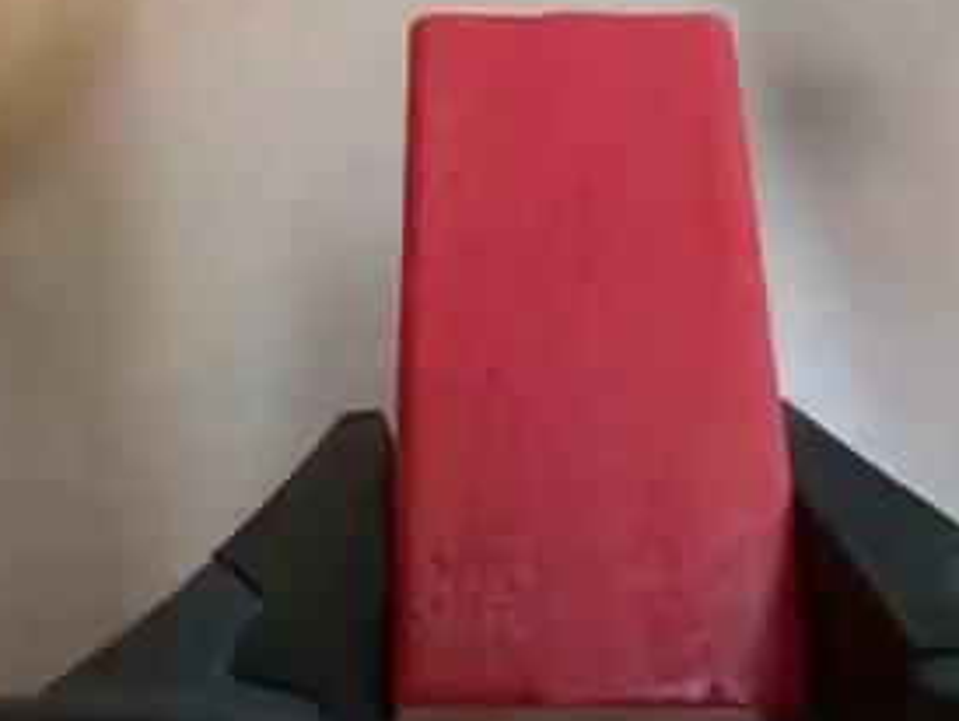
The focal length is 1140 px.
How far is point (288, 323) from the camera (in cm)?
14.9
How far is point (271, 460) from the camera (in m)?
0.14
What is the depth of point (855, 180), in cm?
15.6
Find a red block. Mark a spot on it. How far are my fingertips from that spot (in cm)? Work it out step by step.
Where the fingertips would meet: at (527, 470), depth ≈ 10.9 cm
Red block: at (575, 341), depth ≈ 8.6 cm
Ahead = object depth − fingertip depth = 8.6 − 10.9 = -2.3 cm
Right of the fingertips ≈ 0.2 cm
Down from the fingertips ≈ -1.4 cm
Distance = √(ahead² + right² + down²) = √((-2.3)² + 0.2² + (-1.4)²) = 2.7 cm
